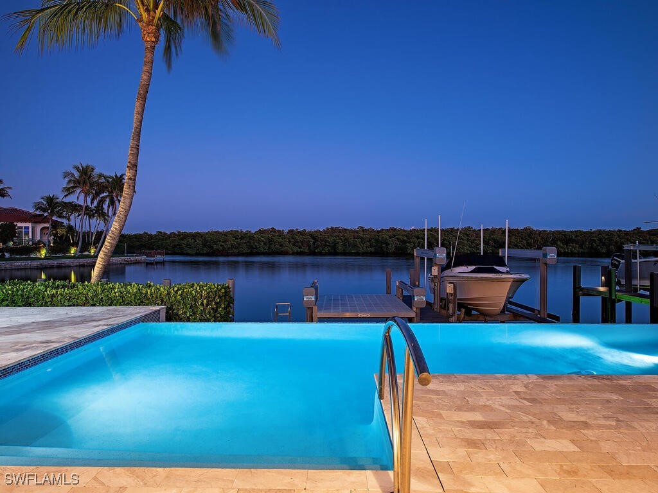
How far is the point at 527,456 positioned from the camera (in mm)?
1971

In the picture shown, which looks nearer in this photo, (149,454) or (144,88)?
(149,454)

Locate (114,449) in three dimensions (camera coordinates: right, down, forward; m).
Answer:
(-1.57, 1.48, 2.96)

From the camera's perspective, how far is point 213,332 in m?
5.70

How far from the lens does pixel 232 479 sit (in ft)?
5.82

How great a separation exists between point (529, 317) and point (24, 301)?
899 centimetres

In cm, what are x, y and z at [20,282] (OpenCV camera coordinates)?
(-543, 64, 718)

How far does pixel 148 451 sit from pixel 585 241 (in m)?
28.9

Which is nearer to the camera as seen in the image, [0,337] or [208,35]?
[0,337]

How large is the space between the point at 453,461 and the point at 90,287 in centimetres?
657

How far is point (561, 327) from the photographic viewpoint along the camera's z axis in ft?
18.0

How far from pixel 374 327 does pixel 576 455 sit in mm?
3630

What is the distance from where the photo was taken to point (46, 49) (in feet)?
23.4

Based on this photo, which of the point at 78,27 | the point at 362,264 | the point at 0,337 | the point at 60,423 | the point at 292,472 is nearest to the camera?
the point at 292,472

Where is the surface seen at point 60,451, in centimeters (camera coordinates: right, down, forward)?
(-153, 117, 232)

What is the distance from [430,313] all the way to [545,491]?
23.4 feet

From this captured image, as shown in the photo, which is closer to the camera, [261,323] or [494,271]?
[261,323]

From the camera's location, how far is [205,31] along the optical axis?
8172 mm

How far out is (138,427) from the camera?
10.9 feet

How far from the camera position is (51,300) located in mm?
6656

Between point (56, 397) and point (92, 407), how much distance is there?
393 millimetres

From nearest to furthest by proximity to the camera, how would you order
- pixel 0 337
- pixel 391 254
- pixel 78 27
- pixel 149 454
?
pixel 149 454, pixel 0 337, pixel 78 27, pixel 391 254

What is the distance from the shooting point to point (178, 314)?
636 cm
